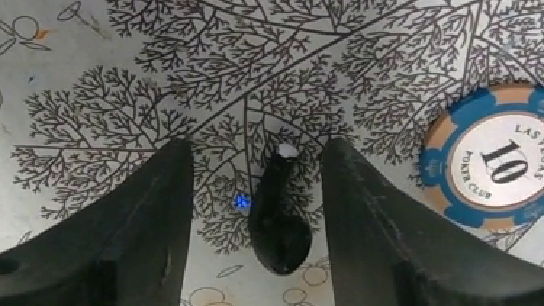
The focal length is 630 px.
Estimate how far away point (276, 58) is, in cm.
14.2
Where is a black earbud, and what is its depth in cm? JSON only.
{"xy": [282, 235], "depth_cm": 15.4}
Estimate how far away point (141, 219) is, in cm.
9.4
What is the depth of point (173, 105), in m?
0.147
